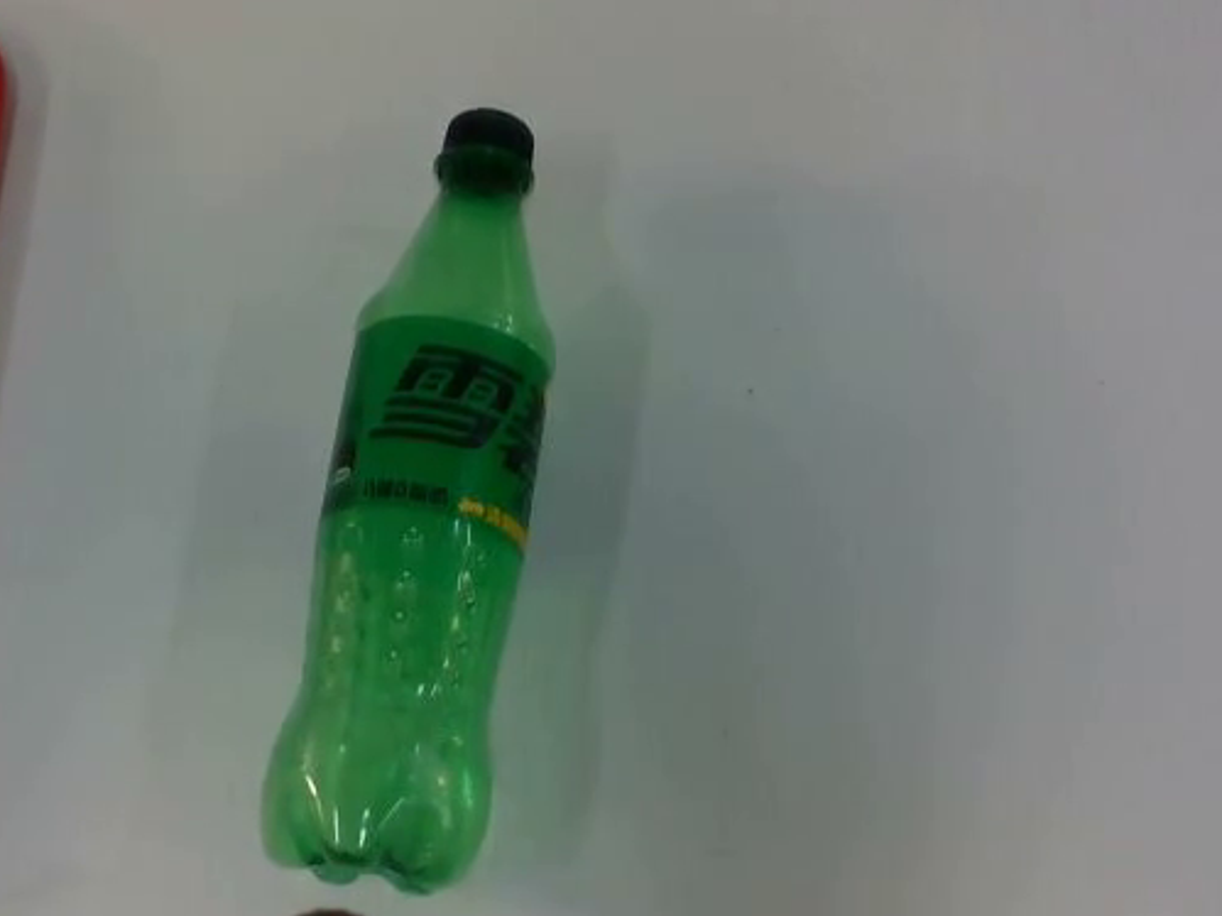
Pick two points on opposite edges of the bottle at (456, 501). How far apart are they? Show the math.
True size ≈ 5.7 cm
Edges: (329, 484), (528, 512)
Size in pixels = √((528 − 329)² + (512 − 484)²) = 201 px
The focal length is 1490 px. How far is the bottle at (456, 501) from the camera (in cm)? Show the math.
Depth = focal length × true size ÷ size in pixels = 1490 × 5.7 ÷ 201 = 42.3 cm
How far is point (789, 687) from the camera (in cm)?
44.7
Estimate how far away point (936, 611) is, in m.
0.452
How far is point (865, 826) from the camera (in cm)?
43.3
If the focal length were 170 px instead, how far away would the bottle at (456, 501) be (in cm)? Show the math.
Depth = focal length × true size ÷ size in pixels = 170 × 5.7 ÷ 201 = 4.8 cm
